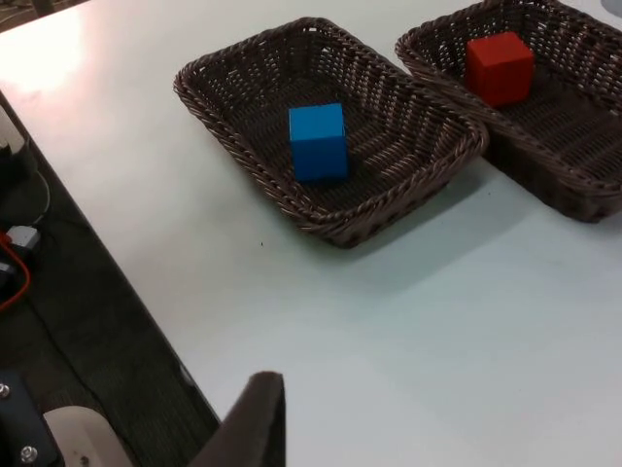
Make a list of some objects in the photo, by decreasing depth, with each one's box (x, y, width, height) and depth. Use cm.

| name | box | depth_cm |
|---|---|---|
| brown wicker basket | [174, 18, 314, 229] | 58.2 |
| red cube | [466, 32, 69, 75] | 57.1 |
| brown wicker basket | [396, 0, 226, 222] | 56.4 |
| blue cube | [290, 103, 58, 79] | 52.9 |

